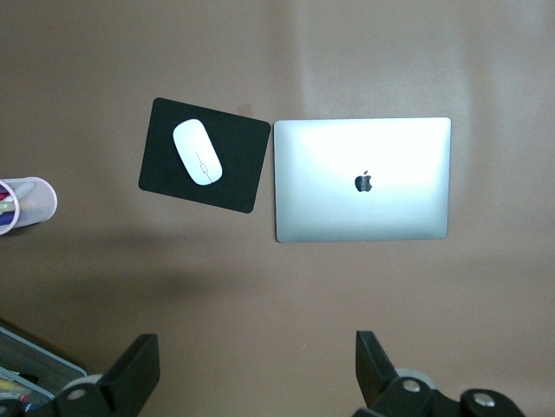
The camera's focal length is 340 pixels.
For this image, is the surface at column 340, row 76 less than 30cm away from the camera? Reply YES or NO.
NO
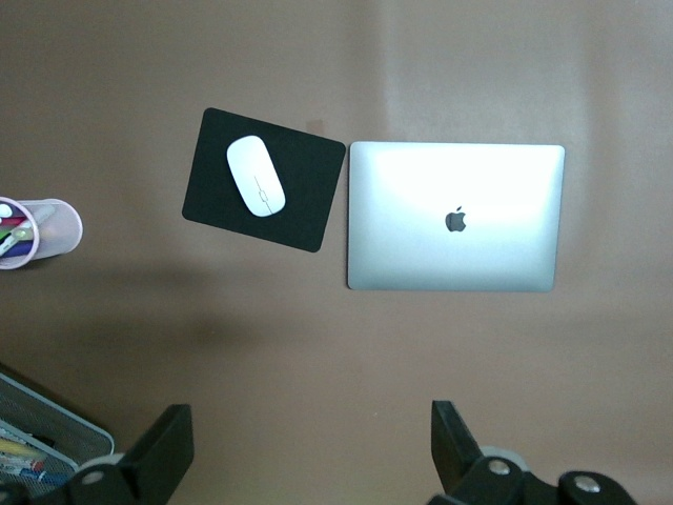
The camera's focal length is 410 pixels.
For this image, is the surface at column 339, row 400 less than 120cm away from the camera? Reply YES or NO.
YES
